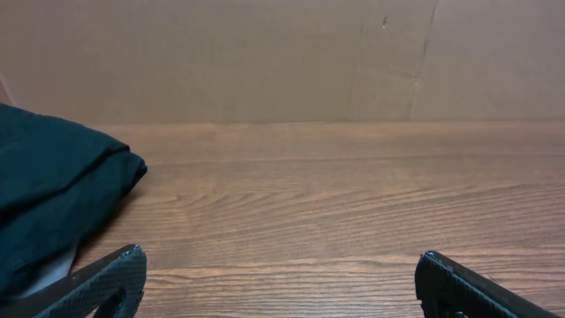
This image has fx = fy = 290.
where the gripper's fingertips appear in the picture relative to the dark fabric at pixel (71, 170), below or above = below
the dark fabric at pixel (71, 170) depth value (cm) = 29
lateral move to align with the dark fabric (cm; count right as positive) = -22
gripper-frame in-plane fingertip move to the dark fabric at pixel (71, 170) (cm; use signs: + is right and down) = [-22, 7]
